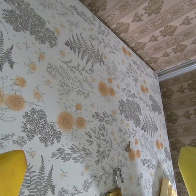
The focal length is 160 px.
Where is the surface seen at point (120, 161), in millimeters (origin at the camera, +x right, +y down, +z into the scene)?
(61, 175, 433)

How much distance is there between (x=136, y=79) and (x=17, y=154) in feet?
2.050

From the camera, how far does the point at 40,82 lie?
1.032ft

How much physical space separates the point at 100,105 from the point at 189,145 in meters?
0.558

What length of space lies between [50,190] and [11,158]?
9.12 inches

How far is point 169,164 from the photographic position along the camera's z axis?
0.686 m

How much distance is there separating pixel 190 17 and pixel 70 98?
56.2 cm

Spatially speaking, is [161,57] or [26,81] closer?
[26,81]

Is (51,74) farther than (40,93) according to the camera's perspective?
Yes

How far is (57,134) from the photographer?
0.310 meters

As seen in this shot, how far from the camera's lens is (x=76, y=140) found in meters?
0.342

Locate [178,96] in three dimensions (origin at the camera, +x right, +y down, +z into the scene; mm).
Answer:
(431, -10, 842)

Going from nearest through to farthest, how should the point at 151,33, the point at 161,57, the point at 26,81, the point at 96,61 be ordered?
the point at 26,81
the point at 96,61
the point at 151,33
the point at 161,57

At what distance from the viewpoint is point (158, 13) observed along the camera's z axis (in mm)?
576

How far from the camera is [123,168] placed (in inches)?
17.10

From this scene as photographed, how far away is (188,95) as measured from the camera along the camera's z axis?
0.808 meters

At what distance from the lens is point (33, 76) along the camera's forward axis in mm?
306
